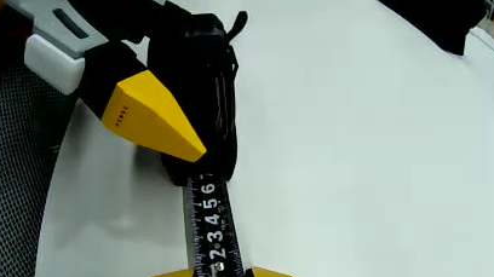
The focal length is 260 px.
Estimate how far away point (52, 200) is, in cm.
14.9
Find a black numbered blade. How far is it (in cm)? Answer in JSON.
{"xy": [218, 267], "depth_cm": 10.6}
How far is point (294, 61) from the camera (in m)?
0.229
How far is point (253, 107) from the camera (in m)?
0.193
